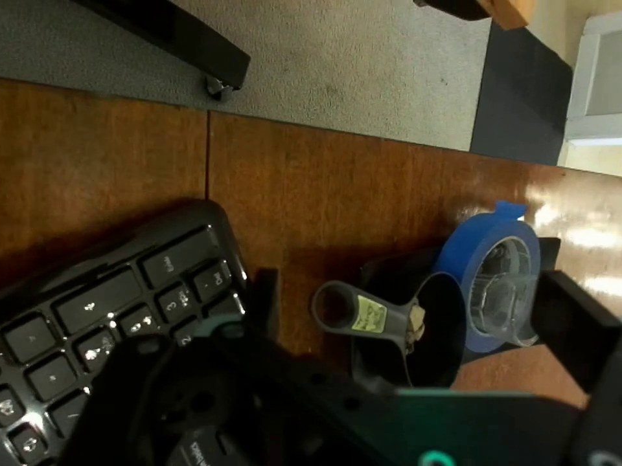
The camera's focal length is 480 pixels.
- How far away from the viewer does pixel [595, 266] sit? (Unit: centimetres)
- 58.4cm
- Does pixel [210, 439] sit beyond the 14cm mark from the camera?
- Yep
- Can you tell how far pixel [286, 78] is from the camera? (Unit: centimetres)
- 114.2cm
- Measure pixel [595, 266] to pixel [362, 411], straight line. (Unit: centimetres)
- 60.8cm
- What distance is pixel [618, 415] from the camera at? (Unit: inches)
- 3.1in
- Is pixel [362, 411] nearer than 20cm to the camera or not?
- Yep
